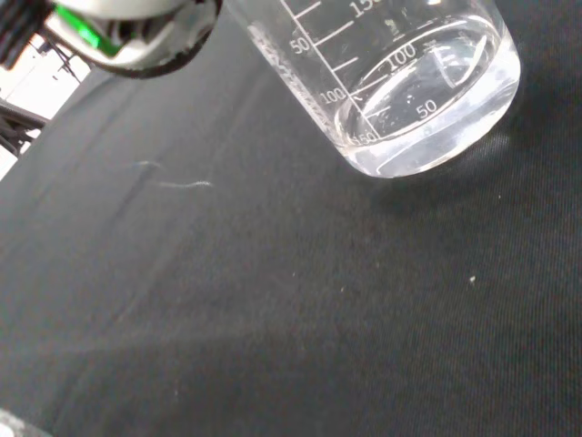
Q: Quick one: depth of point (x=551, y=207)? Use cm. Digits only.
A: 13.4
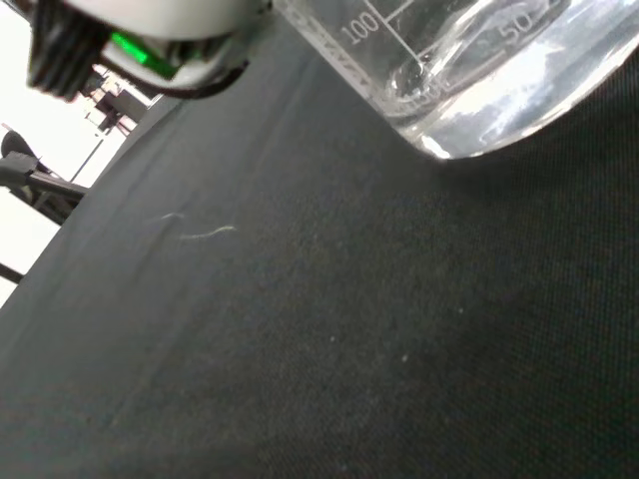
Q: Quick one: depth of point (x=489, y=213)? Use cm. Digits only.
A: 11.5
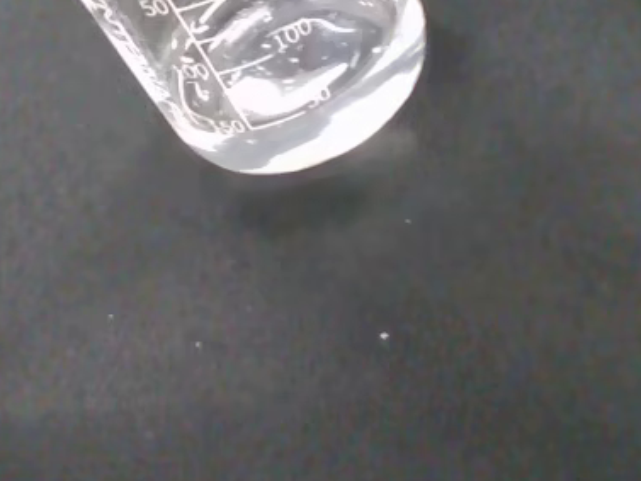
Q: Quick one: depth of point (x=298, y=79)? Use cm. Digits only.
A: 21.0
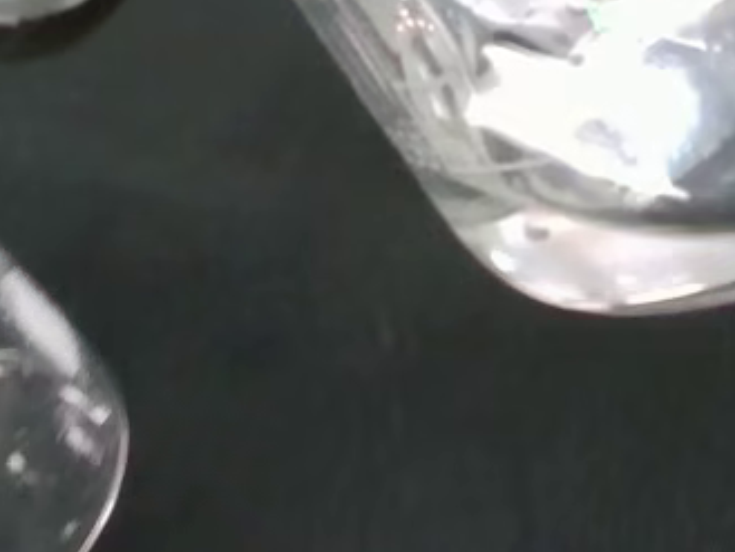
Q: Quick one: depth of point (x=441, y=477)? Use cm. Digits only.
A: 21.9
